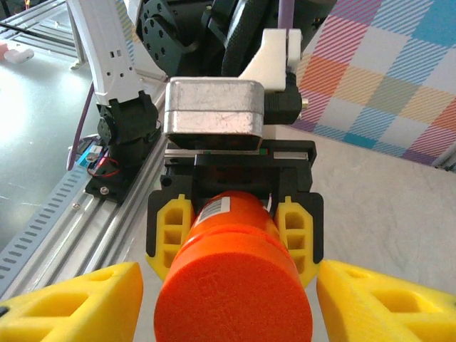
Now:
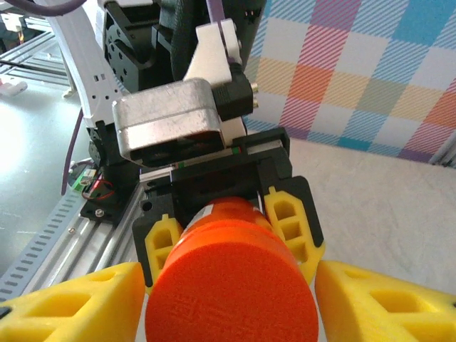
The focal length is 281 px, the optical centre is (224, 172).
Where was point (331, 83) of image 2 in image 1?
[344, 78]
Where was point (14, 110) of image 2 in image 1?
[20, 79]
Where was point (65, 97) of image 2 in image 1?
[72, 69]
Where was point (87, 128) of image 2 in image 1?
[98, 105]
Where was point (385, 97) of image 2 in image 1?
[397, 96]
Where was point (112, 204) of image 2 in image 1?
[117, 182]
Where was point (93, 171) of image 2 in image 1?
[99, 148]
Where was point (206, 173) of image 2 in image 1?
[234, 165]
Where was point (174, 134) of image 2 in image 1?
[220, 129]
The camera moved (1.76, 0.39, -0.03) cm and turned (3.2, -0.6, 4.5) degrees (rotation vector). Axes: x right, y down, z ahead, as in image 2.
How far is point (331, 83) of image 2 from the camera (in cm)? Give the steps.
Same point in image 1: (344, 78)
Lens distortion: small
Corrected for the turn = (344, 78) rotated by (-3.2, 0.6, -4.5) degrees = (338, 86)
Disparity in x = 338 - 331 = 7 px, too small to triangulate
Depth by eye ≈ 67.2 cm
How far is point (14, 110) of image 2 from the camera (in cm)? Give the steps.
Same point in image 1: (20, 79)
Lens distortion: small
Corrected for the turn = (20, 79) rotated by (-3.2, 0.6, -4.5) degrees = (22, 112)
Disparity in x = 22 - 14 = 8 px, too small to triangulate
Depth by eye ≈ 65.9 cm
